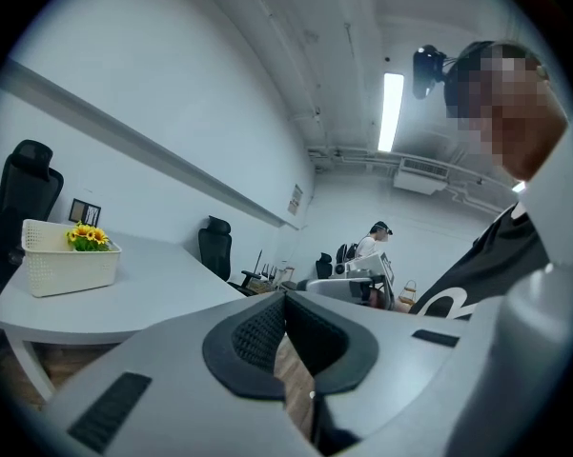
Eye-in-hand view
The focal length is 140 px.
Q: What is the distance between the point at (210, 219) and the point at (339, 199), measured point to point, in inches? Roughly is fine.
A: 100 in.
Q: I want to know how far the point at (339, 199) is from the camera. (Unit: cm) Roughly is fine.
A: 292 cm.
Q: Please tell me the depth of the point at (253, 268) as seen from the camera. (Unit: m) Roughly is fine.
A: 2.26 m.
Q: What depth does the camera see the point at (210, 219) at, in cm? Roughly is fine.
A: 133 cm.
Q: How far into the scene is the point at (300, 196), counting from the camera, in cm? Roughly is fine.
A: 279 cm.
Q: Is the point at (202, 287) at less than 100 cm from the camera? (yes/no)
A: Yes.
